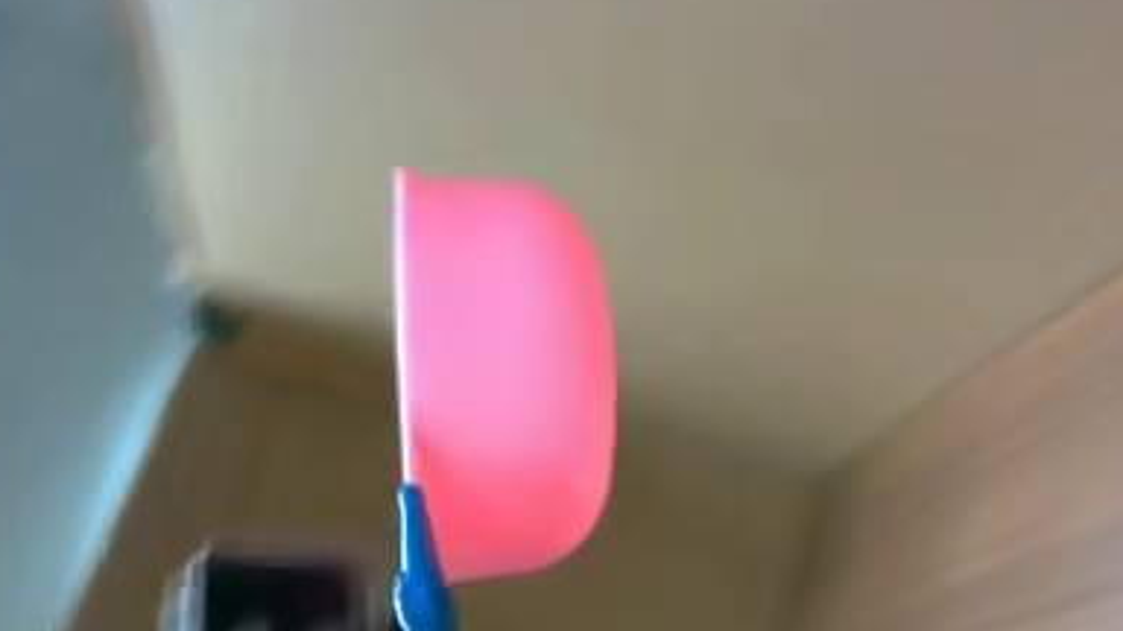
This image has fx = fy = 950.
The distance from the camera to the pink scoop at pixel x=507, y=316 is 14 cm.
